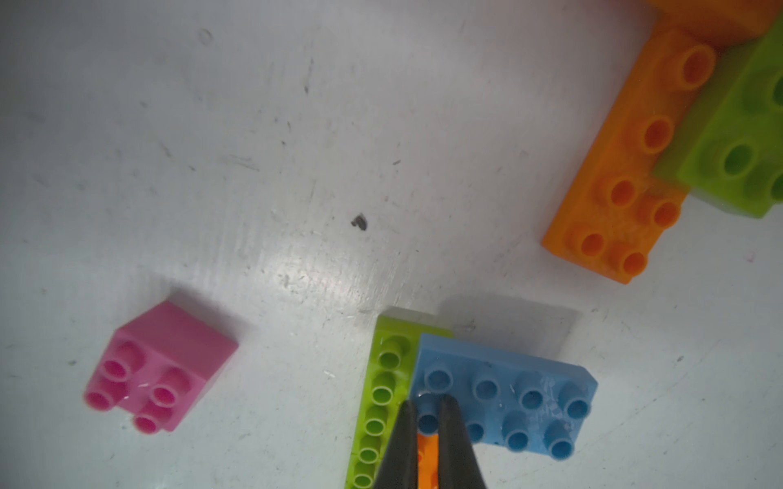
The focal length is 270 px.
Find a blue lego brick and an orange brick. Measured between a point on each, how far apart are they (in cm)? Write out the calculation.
Blue lego brick: pixel (523, 398), depth ≈ 9.1 cm
Orange brick: pixel (724, 23), depth ≈ 7.1 cm
Gap across the image ≈ 11.1 cm
Depth gap = 9.1 − 7.1 = 2.0 cm
Distance = √(gap across the image² + depth gap²) = √(11.1² + 2.0²) = 11.3 cm
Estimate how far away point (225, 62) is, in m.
0.080
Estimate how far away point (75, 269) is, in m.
0.101
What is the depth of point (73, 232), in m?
0.096
